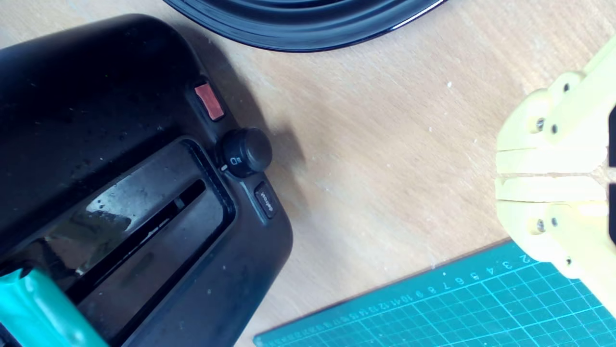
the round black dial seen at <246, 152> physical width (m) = 0.037
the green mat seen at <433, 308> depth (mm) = 343
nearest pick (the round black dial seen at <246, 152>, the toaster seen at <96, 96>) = toaster
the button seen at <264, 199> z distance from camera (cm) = 29.0
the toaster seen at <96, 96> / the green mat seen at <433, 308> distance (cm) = 32.7
